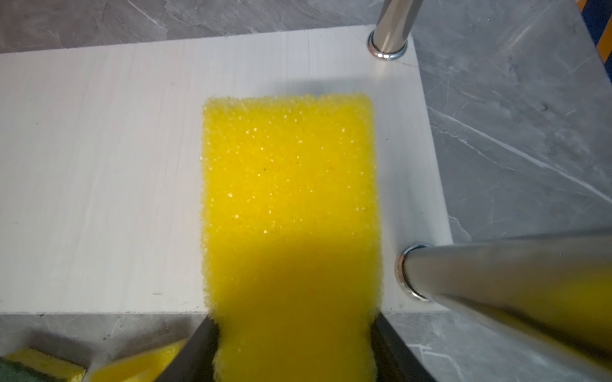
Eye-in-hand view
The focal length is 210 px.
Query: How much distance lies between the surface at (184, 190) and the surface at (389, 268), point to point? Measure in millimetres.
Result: The distance is about 142 millimetres.
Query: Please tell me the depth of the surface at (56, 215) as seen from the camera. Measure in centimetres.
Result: The surface at (56, 215) sits about 15.0 centimetres away.
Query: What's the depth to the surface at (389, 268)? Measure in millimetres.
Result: Depth: 128 millimetres.
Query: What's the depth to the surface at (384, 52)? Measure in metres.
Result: 0.165 metres or so.
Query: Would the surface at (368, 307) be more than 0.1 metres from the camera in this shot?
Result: No.
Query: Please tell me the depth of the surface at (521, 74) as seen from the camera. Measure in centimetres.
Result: Around 23.0 centimetres.
